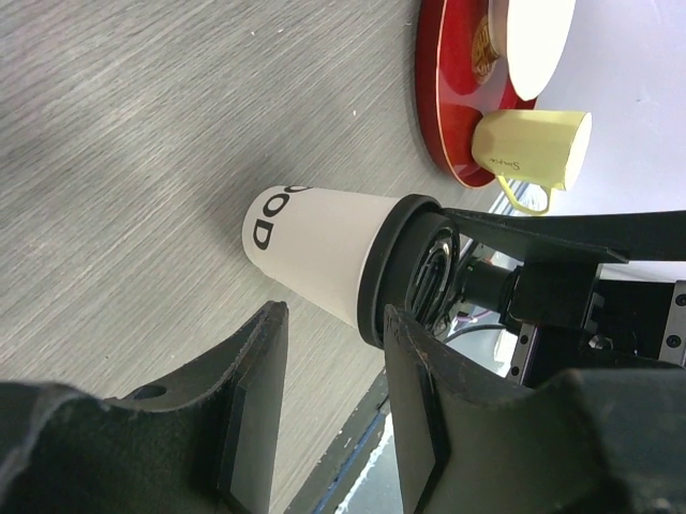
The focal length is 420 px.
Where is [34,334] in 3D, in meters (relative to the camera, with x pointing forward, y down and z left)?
(0.197, 0.036, 0.146)

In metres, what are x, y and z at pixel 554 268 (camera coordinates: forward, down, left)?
(0.248, 0.005, -0.125)

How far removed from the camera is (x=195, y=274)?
0.26 m

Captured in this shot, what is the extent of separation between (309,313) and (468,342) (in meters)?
0.45

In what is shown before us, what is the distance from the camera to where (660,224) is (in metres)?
0.19

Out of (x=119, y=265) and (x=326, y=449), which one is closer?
(x=119, y=265)

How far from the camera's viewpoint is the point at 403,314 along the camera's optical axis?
0.421 feet

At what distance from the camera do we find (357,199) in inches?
9.24

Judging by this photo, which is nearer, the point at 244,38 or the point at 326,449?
the point at 244,38

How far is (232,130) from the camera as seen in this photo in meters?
0.25

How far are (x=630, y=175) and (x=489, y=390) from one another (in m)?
0.77

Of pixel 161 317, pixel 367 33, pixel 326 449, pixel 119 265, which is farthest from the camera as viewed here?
pixel 326 449

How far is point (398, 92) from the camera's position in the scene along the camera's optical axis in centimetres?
36.5

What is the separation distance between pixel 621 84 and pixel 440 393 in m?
0.69

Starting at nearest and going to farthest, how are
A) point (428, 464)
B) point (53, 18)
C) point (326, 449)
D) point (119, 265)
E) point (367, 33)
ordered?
point (428, 464) → point (53, 18) → point (119, 265) → point (367, 33) → point (326, 449)

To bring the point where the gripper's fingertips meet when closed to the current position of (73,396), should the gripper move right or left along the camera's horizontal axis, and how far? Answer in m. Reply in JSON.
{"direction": "left", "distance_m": 0.020}

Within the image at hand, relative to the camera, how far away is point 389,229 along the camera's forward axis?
204 mm

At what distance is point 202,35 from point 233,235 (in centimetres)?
11.4

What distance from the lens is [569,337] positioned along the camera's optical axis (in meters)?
0.23

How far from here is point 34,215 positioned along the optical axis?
184 millimetres

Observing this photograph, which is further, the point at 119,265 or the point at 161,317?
the point at 161,317

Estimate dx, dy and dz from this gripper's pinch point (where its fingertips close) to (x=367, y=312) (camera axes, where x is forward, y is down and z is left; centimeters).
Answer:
(6.0, 0.8, -1.5)

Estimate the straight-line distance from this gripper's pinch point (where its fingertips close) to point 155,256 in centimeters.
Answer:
13.3

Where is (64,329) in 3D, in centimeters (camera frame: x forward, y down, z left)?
(20.7, 3.5, 13.9)

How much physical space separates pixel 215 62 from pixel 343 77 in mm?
109

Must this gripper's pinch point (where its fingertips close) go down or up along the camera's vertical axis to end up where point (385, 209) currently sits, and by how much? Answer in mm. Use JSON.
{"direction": "up", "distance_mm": 44}

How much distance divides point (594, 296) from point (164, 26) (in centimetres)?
26.0
